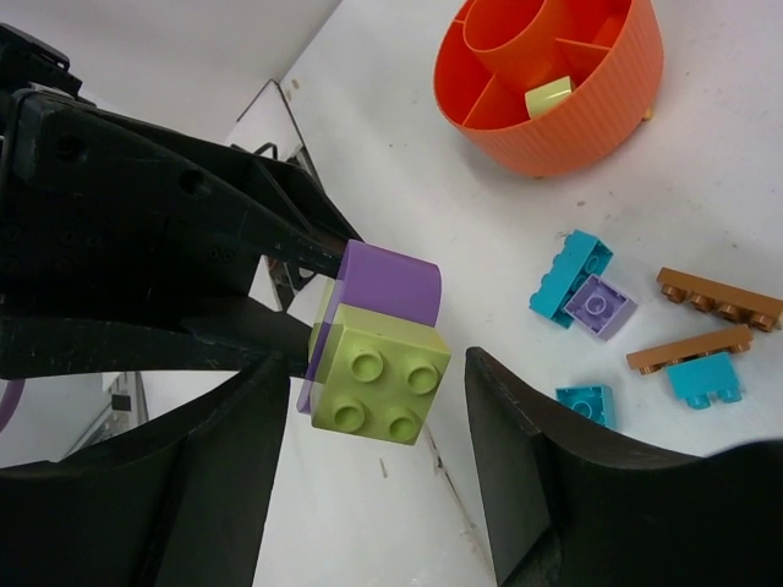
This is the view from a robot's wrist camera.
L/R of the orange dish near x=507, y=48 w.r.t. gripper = Right.
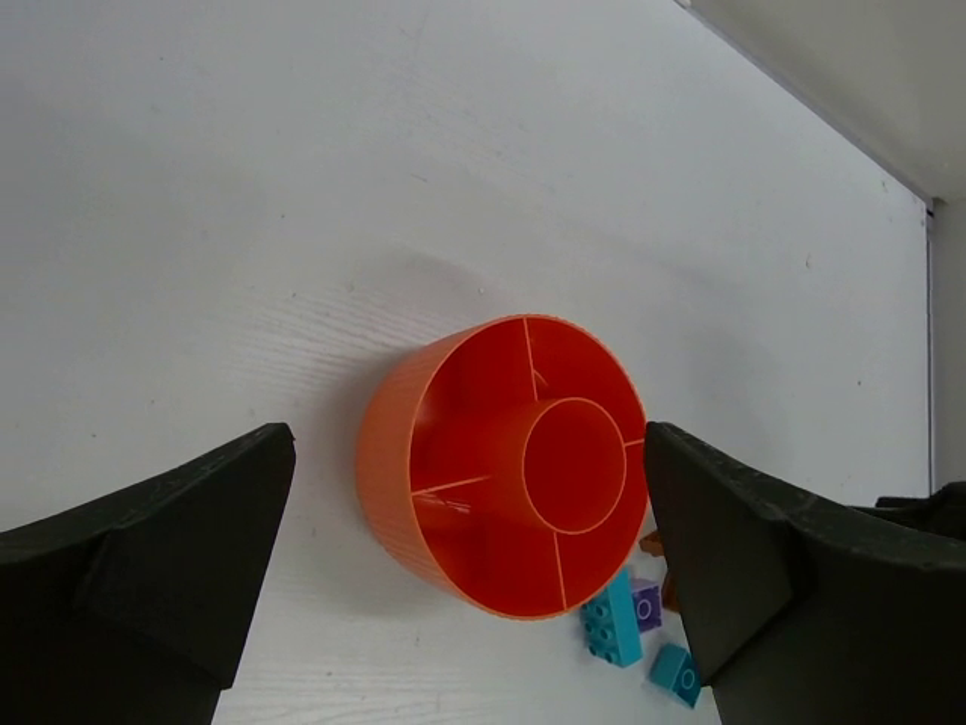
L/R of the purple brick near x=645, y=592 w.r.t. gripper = Right.
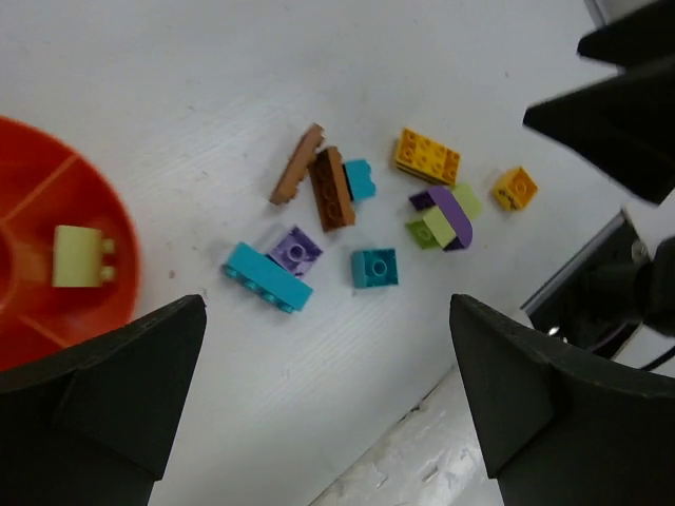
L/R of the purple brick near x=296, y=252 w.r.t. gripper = Left.
